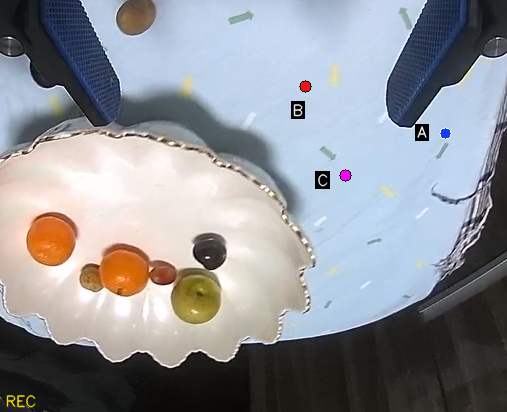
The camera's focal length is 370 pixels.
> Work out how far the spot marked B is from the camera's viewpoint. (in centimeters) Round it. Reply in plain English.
The image puts the spot marked B at a depth of 23 centimeters.
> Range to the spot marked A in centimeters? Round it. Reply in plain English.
Measured from the camera, the spot marked A is 25 centimeters away.
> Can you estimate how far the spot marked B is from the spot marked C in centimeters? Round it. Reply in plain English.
The segment joining the spot marked C and the spot marked B has a length of 8 centimeters.
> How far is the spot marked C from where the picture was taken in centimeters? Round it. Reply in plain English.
Along the camera's viewing axis, the spot marked C is 28 centimeters out.
